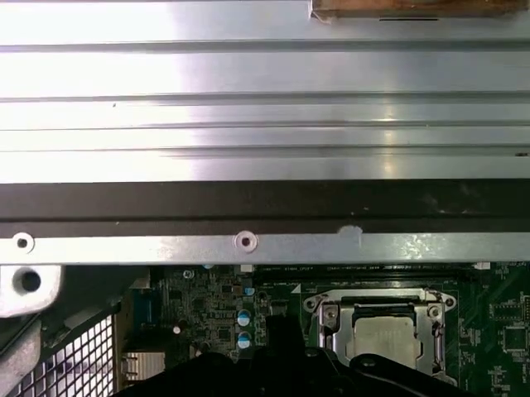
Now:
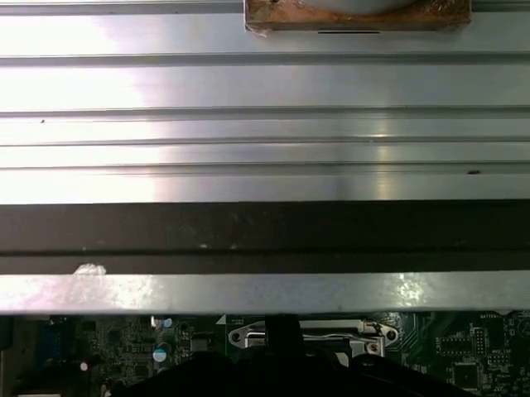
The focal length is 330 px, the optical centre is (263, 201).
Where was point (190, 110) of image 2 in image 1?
[257, 95]
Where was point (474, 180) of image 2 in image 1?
[521, 162]
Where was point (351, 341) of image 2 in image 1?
[415, 307]
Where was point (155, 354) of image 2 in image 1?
[239, 319]
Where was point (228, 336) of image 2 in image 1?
[303, 303]
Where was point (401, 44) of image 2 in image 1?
[457, 31]
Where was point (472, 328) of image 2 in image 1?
[522, 296]
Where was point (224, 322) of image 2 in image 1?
[298, 291]
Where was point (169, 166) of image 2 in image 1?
[236, 148]
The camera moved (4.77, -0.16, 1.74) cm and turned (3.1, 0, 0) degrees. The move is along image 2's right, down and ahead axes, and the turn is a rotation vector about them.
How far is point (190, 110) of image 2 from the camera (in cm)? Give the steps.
In image 1: (257, 95)
Lens distortion: small
With the camera's turn undone = (257, 95) rotated by (-3.1, 0, 0) degrees = (257, 114)
Shift in x = 257 - 190 = 67 px
Pixels from centre = 257 - 263 = -6 px
Depth = (focal length × move right - pixels from centre × move ahead) / shift = (330 × 4.77 - (-6) × 1.74) / 67 = (1574.1 - (-10.44)) / 67 = 1584.54 / 67 = 23.6 cm
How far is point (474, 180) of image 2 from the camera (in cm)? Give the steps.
In image 1: (521, 162)
Lens distortion: small
With the camera's turn undone = (521, 162) rotated by (-3.1, 0, 0) degrees = (520, 180)
Shift in x = 520 - 474 = 46 px
Pixels from centre = 520 - 263 = 257 px
Depth = (focal length × move right - pixels from centre × move ahead) / shift = (330 × 4.77 - 257 × 1.74) / 46 = (1574.1 - 447.18) / 46 = 1126.92 / 46 = 24.5 cm
